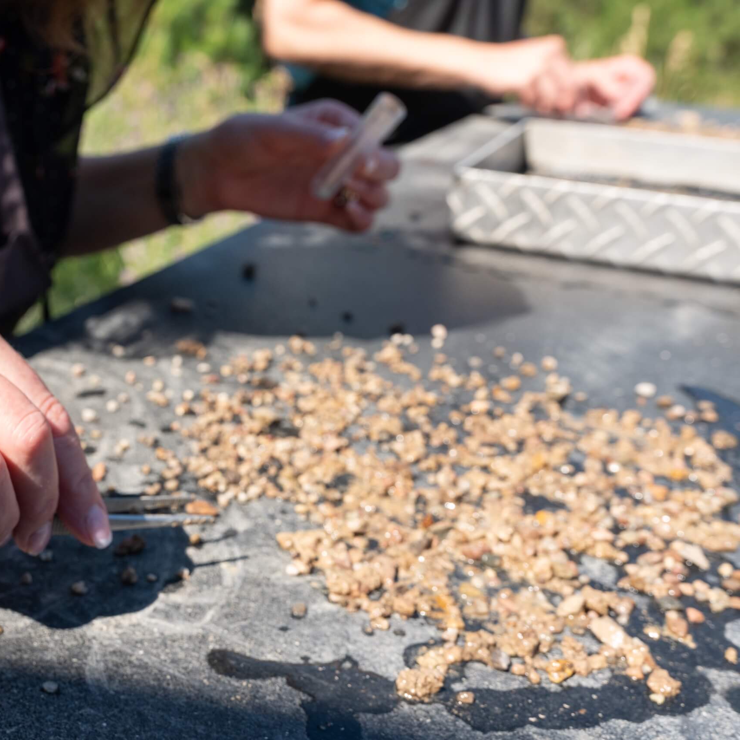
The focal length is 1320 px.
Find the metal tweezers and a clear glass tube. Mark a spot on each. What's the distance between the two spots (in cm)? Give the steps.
Metal tweezers: at (115, 507), depth: about 49.6 cm
Clear glass tube: at (360, 144), depth: about 69.5 cm
Offset in the image plane: about 20.7 cm
Depth offset = 69.5 - 49.6 = 19.9 cm
Distance = sqrt(offset in the image plane^2 + depth offset^2) = sqrt(20.7^2 + 19.9^2) = 28.7 cm
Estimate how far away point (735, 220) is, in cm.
67.4
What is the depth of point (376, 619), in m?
0.464
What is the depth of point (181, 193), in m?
0.733
